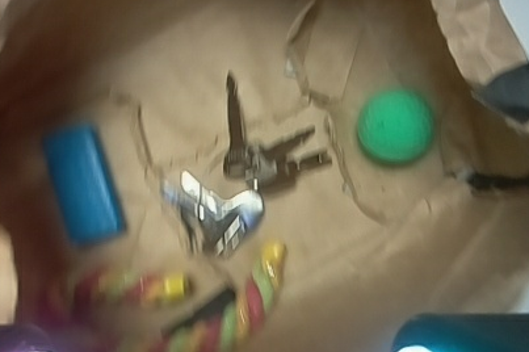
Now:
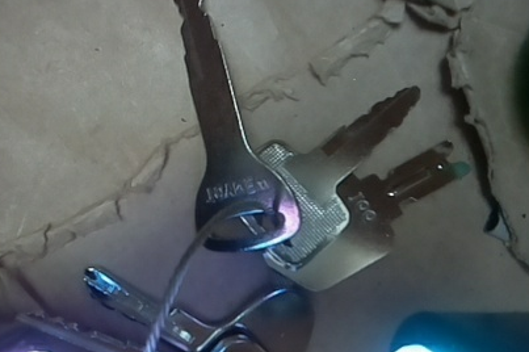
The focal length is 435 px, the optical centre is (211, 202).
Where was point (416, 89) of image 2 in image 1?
[314, 129]
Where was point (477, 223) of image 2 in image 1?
[338, 186]
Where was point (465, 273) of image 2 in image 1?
[331, 205]
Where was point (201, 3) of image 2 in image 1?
[235, 90]
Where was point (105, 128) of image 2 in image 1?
[196, 129]
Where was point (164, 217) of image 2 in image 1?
[212, 163]
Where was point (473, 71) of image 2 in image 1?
[339, 124]
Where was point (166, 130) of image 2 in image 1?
[217, 133]
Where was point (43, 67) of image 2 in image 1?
[179, 106]
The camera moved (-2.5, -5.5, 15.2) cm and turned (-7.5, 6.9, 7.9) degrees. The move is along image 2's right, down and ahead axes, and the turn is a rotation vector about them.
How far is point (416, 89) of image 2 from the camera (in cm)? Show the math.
Same point in image 1: (314, 129)
Lens distortion: small
Without the rotation = (314, 129) rotated by (7.5, -6.9, -7.9) degrees = (247, 61)
Parallax in x = 247 - 416 = -169 px
Pixels from centre = 247 - 211 = 36 px
Depth = (focal length × move right - pixels from centre × move ahead) / parallax = (435 × (-2.5) - 36 × 15.2) / (-169) = (-1087.5 - 547.2) / (-169) = -1634.7 / (-169) = 9.7 cm
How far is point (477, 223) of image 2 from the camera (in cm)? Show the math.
Same point in image 1: (338, 186)
Lens distortion: too large to triangulate
Estimated depth ≈ 9.9 cm
